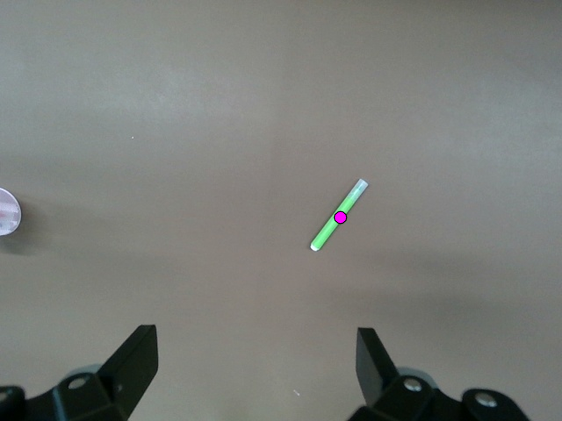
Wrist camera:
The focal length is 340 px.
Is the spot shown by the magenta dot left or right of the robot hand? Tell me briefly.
Hmm, right.
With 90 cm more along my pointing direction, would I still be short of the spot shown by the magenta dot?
No.
